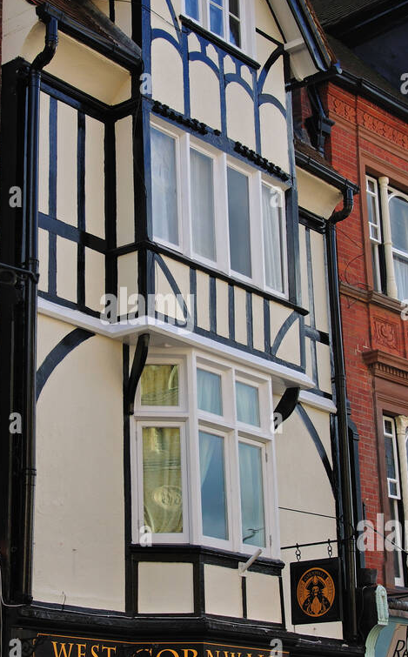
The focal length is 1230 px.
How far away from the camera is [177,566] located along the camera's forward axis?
12.1 m

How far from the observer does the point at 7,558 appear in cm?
1092

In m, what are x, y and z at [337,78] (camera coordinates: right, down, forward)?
(1.95, -3.67, 18.26)

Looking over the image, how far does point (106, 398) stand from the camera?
12.6 meters

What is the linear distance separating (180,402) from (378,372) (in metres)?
5.12

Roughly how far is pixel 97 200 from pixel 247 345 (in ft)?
7.65

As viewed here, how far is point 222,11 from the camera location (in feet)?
50.2

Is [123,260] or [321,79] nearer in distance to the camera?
[123,260]

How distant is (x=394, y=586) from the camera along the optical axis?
16.1 m

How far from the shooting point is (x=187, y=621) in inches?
465

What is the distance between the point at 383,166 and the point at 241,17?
4.04 m

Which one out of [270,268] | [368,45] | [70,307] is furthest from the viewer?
[368,45]

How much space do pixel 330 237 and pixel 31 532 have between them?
735cm

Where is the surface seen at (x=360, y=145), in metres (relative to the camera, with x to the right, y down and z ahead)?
(2.32, -2.71, 18.46)

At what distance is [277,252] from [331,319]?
1.86 meters

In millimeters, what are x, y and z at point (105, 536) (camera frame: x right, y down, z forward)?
(-968, 2049, 12057)

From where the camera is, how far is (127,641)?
11.8m

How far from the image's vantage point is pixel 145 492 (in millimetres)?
12504

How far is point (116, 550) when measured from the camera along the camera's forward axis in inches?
477

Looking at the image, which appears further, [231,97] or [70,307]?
[231,97]

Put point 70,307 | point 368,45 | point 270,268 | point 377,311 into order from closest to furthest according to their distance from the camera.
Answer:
point 70,307, point 270,268, point 377,311, point 368,45

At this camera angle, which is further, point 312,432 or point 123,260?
point 312,432

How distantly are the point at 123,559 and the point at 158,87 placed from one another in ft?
17.1
